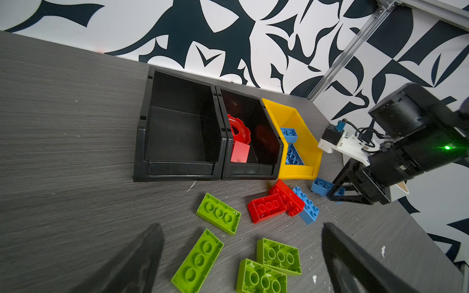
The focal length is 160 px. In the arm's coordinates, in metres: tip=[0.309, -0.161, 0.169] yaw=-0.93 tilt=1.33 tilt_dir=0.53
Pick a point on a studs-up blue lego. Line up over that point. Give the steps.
Studs-up blue lego: at (310, 213)
Going straight down, the gripper lands at: (183, 286)
Offset right in the image ≈ 0.222 m
Offset up in the image ≈ 0.117 m
Image right, in the arm's axes = (cos(yaw), sin(yaw)) = (cos(-0.93), sin(-0.93)) = (0.598, -0.802)
Image up, in the arm's axes = (-sin(yaw), cos(yaw)) = (0.802, 0.598)
Move = offset right × image right + offset up × image up = 0.222 × (0.598, -0.802) + 0.117 × (0.802, 0.598) = (0.227, -0.108) m
Target = tip + move = (0.309, -0.161) + (0.227, -0.108) = (0.536, -0.269) m
Length of the move = √(0.227² + (-0.108)²) = 0.251 m
Lined up to begin with (within 0.02 m)? 0.251 ≥ 0.02, so no
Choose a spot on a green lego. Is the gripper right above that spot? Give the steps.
Green lego: at (193, 272)
Going straight down, the gripper lands at: (183, 286)
Offset right in the image ≈ 0.009 m
Offset up in the image ≈ 0.012 m
Image right, in the arm's axes = (cos(yaw), sin(yaw)) = (cos(-0.93), sin(-0.93)) = (0.598, -0.802)
Image up, in the arm's axes = (-sin(yaw), cos(yaw)) = (0.802, 0.598)
Move = offset right × image right + offset up × image up = 0.009 × (0.598, -0.802) + 0.012 × (0.802, 0.598) = (0.015, 0.000) m
Target = tip + move = (0.309, -0.161) + (0.015, 0.000) = (0.324, -0.161) m
Length of the move = √(0.015² + 0.000²) = 0.015 m
Lined up (within 0.02 m)? 0.015 < 0.02, so yes
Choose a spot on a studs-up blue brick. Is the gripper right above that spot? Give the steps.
Studs-up blue brick: at (289, 132)
Going straight down, the gripper lands at: (183, 286)
Offset right in the image ≈ 0.186 m
Offset up in the image ≈ 0.287 m
Image right, in the arm's axes = (cos(yaw), sin(yaw)) = (cos(-0.93), sin(-0.93)) = (0.598, -0.802)
Image up, in the arm's axes = (-sin(yaw), cos(yaw)) = (0.802, 0.598)
Move = offset right × image right + offset up × image up = 0.186 × (0.598, -0.802) + 0.287 × (0.802, 0.598) = (0.341, 0.022) m
Target = tip + move = (0.309, -0.161) + (0.341, 0.022) = (0.650, -0.139) m
Length of the move = √(0.341² + 0.022²) = 0.342 m
Lined up (within 0.02 m)? 0.342 ≥ 0.02, so no
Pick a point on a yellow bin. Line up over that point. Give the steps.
Yellow bin: at (285, 117)
Going straight down, the gripper lands at: (183, 286)
Offset right in the image ≈ 0.196 m
Offset up in the image ≈ 0.357 m
Image right, in the arm's axes = (cos(yaw), sin(yaw)) = (cos(-0.93), sin(-0.93)) = (0.598, -0.802)
Image up, in the arm's axes = (-sin(yaw), cos(yaw)) = (0.802, 0.598)
Move = offset right × image right + offset up × image up = 0.196 × (0.598, -0.802) + 0.357 × (0.802, 0.598) = (0.404, 0.056) m
Target = tip + move = (0.309, -0.161) + (0.404, 0.056) = (0.713, -0.105) m
Length of the move = √(0.404² + 0.056²) = 0.408 m
Lined up to begin with (within 0.02 m)? 0.408 ≥ 0.02, so no
